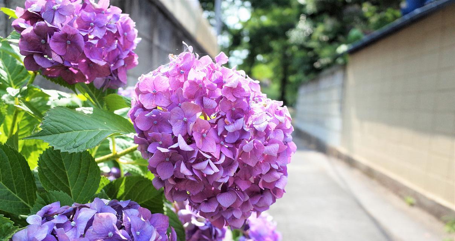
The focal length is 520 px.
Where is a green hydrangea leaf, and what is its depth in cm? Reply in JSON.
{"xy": [80, 128], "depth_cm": 52.7}
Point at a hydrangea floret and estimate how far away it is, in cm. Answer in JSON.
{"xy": [212, 138], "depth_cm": 50.6}
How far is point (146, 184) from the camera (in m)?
0.597
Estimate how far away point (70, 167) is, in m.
0.558
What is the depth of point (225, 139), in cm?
51.5
